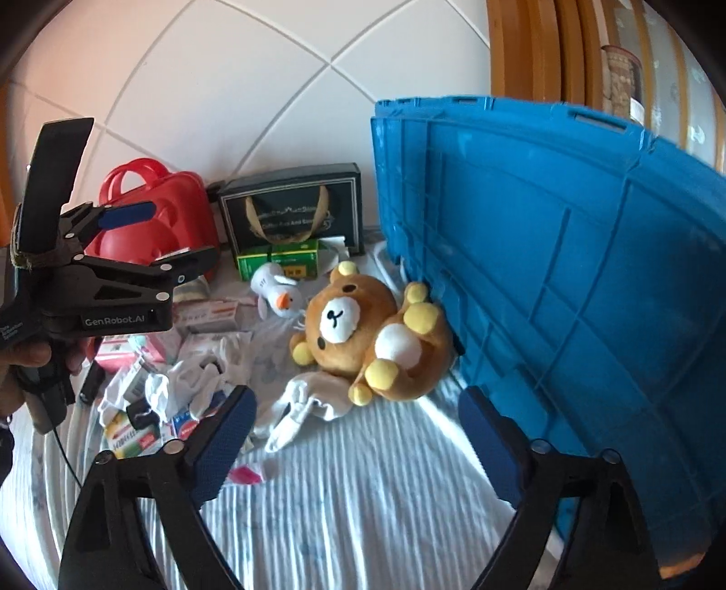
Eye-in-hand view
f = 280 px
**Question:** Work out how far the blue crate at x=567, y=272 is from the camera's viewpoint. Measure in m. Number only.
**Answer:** 0.105

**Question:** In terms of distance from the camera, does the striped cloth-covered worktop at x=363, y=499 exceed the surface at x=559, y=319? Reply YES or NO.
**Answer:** YES

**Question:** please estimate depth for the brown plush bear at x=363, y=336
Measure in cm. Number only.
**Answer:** 28.2

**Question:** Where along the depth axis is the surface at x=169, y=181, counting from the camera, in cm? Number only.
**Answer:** 37.2

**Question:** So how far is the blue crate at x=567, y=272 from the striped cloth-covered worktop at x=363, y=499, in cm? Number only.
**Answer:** 24.9

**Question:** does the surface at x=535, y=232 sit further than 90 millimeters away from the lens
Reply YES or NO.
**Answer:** YES

